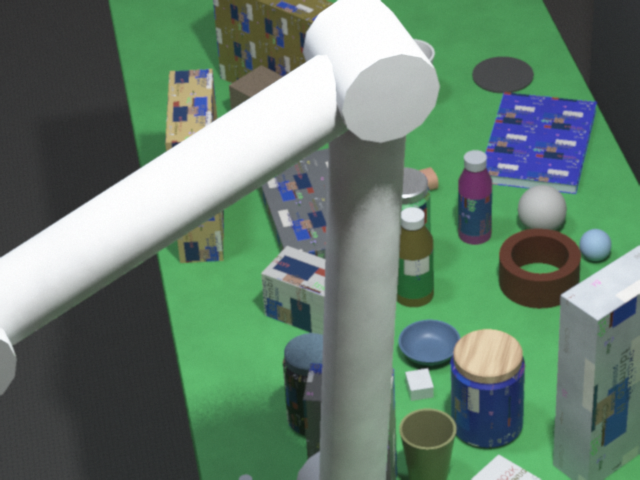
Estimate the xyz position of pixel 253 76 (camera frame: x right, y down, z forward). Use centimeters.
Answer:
(-9.9, -24.3, 280.9)

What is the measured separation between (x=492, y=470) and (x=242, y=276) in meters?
0.54

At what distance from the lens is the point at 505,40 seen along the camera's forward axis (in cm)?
296.4

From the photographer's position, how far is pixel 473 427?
226.9 cm

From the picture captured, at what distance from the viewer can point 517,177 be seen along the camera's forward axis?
2.67 meters

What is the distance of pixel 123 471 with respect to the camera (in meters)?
3.32

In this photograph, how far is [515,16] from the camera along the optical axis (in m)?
3.02

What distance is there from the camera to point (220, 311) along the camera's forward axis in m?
2.50

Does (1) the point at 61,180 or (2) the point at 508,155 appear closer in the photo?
(2) the point at 508,155

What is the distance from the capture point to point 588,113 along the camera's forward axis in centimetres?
277.8

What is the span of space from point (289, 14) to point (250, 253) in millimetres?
375

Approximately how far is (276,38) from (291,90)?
3.589 feet

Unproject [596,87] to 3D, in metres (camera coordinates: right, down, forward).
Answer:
(0.495, -0.273, 3.388)

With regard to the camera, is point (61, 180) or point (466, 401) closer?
point (466, 401)

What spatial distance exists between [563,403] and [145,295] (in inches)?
63.83

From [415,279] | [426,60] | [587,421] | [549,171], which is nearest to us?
[426,60]

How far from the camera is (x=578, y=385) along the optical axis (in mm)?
2143
